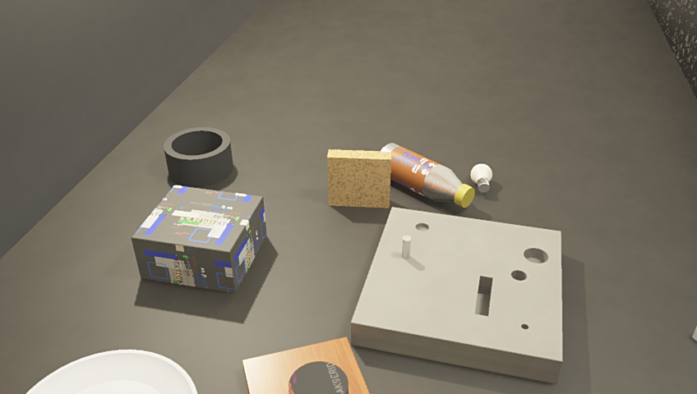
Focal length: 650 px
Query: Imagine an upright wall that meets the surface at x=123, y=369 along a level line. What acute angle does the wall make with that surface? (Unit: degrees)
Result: 62
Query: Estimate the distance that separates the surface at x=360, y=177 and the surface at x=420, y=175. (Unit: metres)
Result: 0.087
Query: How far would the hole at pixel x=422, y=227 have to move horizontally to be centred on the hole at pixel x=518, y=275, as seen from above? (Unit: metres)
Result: 0.138
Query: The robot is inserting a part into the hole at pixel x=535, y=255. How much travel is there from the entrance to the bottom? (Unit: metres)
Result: 0.016
